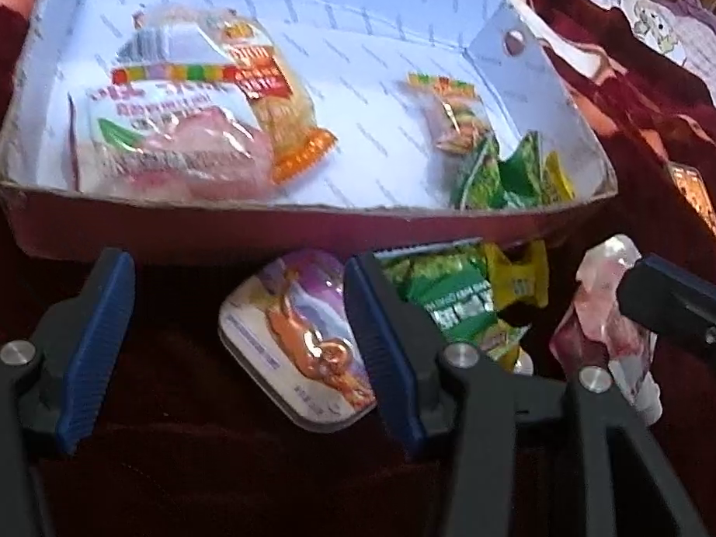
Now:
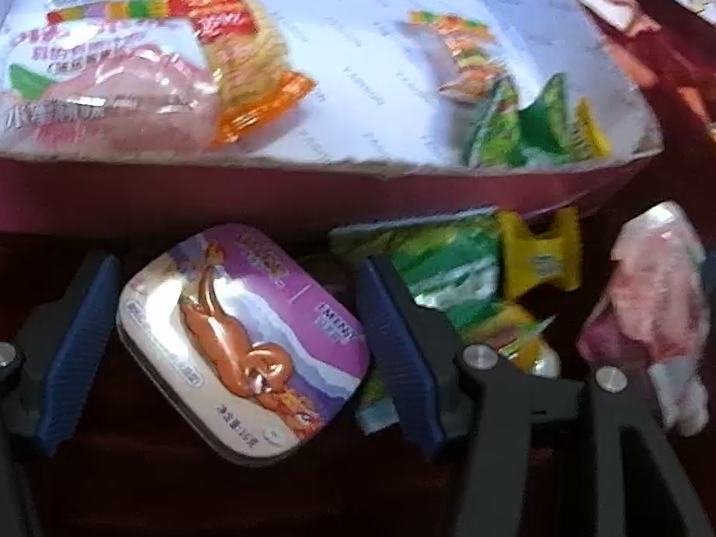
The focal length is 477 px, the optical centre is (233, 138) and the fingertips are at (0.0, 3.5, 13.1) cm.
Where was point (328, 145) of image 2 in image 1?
[345, 191]
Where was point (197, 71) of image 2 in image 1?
[254, 130]
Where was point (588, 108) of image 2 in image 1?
[556, 158]
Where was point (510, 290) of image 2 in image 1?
[495, 306]
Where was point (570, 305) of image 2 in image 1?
[542, 318]
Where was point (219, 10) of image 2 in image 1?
[259, 74]
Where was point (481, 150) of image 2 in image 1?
[469, 194]
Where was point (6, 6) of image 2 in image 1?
[58, 54]
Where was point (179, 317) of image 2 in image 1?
[265, 322]
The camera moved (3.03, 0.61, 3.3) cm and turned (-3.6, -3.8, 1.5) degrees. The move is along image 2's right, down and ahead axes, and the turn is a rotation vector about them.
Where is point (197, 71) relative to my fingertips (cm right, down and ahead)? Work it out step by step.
In image 1: (254, 130)
Lens distortion: small
Corrected for the turn = (254, 130) rotated by (3.6, 3.8, -1.5) degrees = (285, 99)
Parallax in x = 285 - 197 = 88 px
Pixels from centre = 285 - 233 = 52 px
Depth = (focal length · move right - pixels from centre · move ahead) / parallax = (477 · 3.03 - 52 · 3.3) / 88 = (1445.31 - 171.6) / 88 = 1273.71 / 88 = 14.5 cm
Right of the camera = (x - centre x) · depth / focal length = (197 - 233) · 14.5 / 477 = -1.1 cm
Down from the camera = (y - centre y) · depth / focal length = (71 - 138) · 14.5 / 477 = -2.0 cm
From the fingertips = (right, down, depth) - fingertips = (-1.1, -2.0, 14.5) - (0.0, 3.5, 13.1) = (-1.1, -5.5, 1.4) cm
Is that point where the fingertips would close? no
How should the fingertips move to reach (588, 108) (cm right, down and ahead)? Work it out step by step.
In image 1: (556, 158)
Lens distortion: too large to triangulate
Depth ≈ 15.9 cm
Right of the camera ≈ 14.9 cm
Down from the camera ≈ -1.3 cm
From the fingertips = (right, down, depth) - fingertips = (14.9, -1.3, 15.9) - (0.0, 3.5, 13.1) = (14.9, -4.8, 2.8) cm
Is that point where the fingertips would close? no
